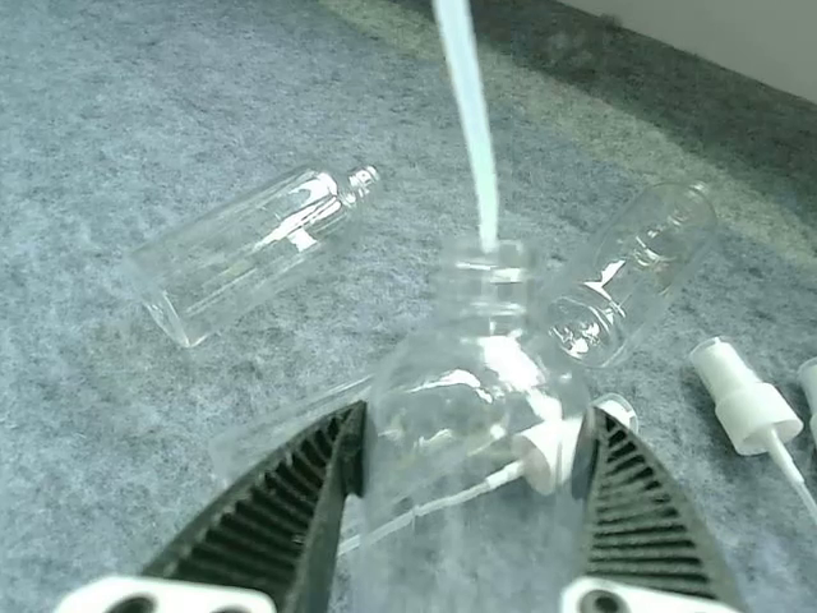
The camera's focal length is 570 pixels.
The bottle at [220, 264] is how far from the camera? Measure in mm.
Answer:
253 millimeters
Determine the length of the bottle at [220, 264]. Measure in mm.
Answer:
117 millimeters
